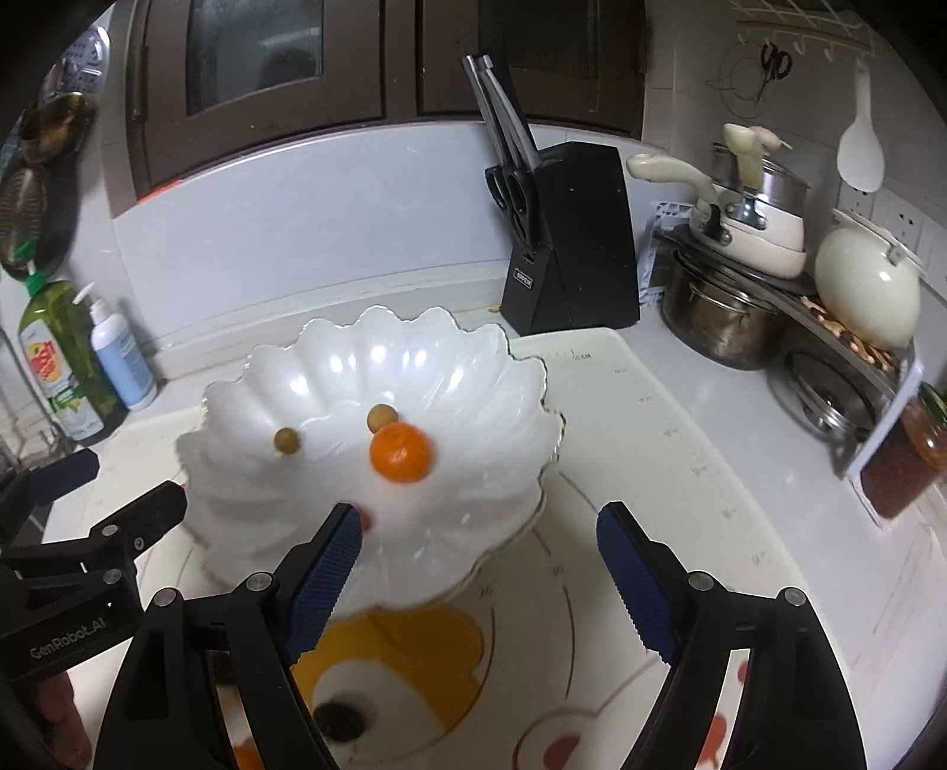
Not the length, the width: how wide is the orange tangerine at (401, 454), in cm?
4.7 cm.
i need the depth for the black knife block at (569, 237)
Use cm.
33.6 cm.
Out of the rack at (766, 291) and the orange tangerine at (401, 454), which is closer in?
The orange tangerine.
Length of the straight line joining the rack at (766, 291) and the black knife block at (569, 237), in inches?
9.2 in.
